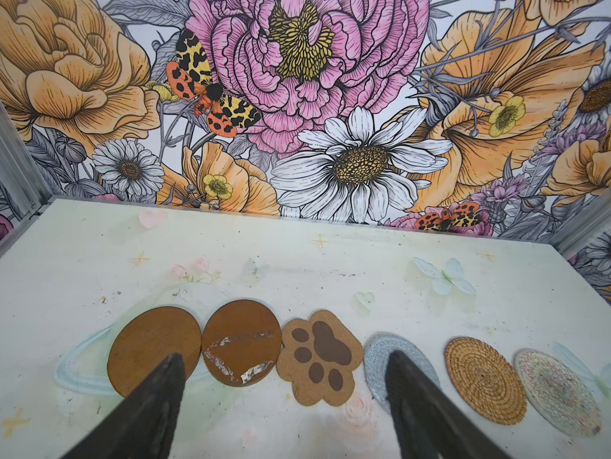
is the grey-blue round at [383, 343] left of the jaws No
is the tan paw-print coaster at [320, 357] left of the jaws No
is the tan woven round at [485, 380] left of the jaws No
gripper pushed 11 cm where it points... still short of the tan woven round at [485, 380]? Yes
